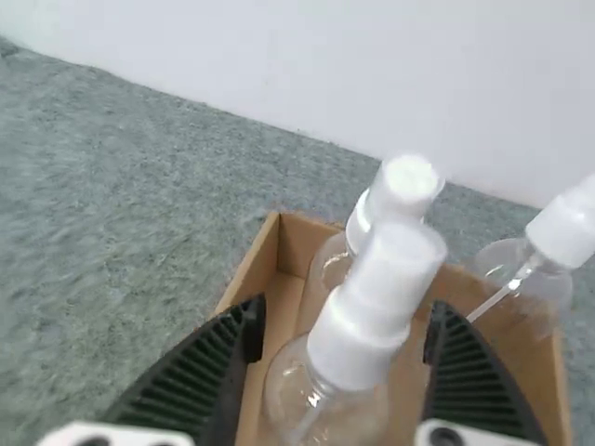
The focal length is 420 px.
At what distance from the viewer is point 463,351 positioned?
8.5cm

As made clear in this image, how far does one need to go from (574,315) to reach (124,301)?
0.28 m

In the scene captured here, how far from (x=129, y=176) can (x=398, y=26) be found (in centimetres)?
22.2

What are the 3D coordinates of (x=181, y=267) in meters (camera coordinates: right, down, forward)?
(-0.078, 0.027, 0.263)

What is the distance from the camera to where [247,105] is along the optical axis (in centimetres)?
38.0

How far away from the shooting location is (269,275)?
0.26 m

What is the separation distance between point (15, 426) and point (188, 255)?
12.2 cm

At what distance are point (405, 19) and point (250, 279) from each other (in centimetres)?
21.1

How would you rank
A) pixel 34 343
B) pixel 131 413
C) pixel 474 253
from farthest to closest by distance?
pixel 474 253 → pixel 34 343 → pixel 131 413

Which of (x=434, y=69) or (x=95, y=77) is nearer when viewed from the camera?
(x=434, y=69)

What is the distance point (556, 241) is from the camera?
15.2cm

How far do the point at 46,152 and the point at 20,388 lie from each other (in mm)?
182

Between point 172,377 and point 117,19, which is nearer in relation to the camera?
point 172,377

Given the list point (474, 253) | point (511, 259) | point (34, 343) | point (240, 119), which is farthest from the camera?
point (240, 119)

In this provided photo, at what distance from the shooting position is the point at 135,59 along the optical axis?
38.6 cm

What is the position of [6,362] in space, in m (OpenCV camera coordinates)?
(-0.151, 0.070, 0.211)

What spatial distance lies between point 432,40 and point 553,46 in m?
0.08

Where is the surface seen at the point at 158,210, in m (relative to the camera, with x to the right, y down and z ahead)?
(-0.103, -0.009, 0.292)

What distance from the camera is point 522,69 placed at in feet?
0.95

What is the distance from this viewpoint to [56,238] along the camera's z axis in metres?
0.27

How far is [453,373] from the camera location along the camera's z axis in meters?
0.08

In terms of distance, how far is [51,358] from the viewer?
216 mm
